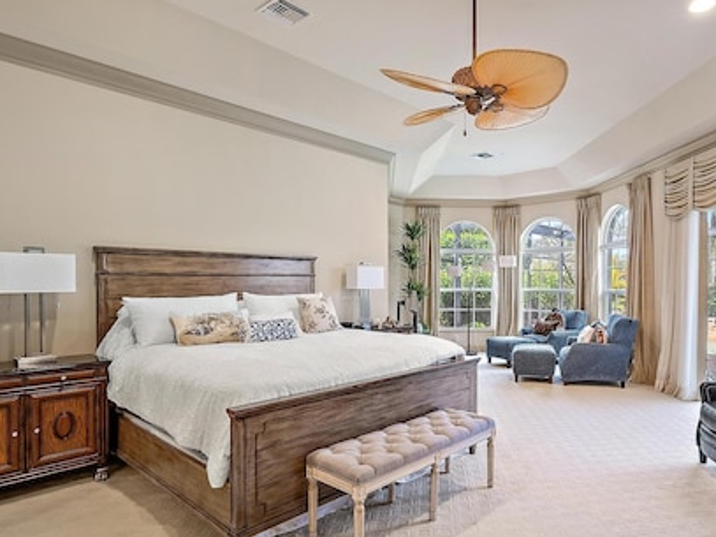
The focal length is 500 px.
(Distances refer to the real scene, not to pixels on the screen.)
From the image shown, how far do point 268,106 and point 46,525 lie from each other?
3753 mm

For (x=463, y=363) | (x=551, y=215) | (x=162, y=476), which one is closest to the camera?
(x=162, y=476)

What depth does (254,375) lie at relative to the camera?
108 inches

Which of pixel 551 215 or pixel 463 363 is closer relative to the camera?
pixel 463 363

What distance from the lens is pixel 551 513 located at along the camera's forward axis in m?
2.78

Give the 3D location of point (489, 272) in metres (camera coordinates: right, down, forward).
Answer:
(2.51, 0.07, 9.21)

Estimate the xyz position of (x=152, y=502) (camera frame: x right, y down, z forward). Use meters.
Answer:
(-1.23, 1.43, 3.19)

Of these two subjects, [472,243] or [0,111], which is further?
[472,243]

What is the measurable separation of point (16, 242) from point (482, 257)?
23.4 feet

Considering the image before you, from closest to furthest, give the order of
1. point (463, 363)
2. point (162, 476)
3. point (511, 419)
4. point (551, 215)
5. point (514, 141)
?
point (162, 476) < point (463, 363) < point (511, 419) < point (514, 141) < point (551, 215)

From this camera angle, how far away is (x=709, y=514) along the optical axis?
2626 mm

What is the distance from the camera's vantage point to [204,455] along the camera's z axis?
8.68ft

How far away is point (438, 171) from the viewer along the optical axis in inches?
342

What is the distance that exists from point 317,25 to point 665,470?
4174 millimetres

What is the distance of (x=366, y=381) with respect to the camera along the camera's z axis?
10.0 feet

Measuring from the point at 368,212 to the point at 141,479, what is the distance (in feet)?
12.9

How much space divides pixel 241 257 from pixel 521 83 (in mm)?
3212

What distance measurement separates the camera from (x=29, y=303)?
3964 mm

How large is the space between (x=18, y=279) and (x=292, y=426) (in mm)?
2105

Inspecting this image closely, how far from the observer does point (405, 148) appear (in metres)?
6.42

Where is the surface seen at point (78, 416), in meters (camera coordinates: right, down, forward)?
(-1.81, 0.98, 3.52)

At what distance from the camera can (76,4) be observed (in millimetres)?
3748

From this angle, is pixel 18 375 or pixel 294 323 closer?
pixel 18 375
